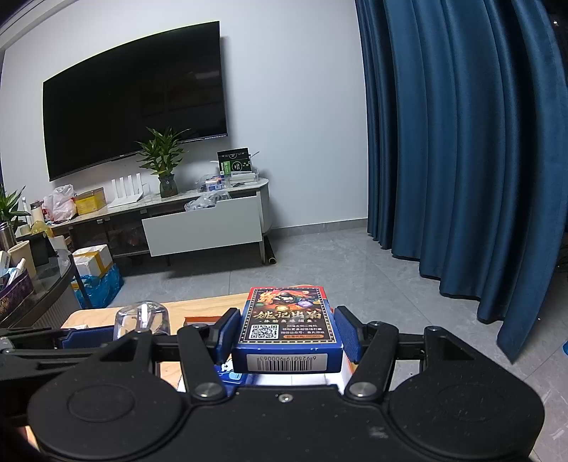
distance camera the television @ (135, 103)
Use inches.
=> 51.5 in
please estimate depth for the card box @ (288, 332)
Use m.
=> 0.119 m
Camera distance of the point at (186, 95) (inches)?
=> 53.4 in
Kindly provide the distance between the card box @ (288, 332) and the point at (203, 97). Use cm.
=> 167.1 cm
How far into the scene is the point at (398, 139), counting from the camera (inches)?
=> 48.1 in
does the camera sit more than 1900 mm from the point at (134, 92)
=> no
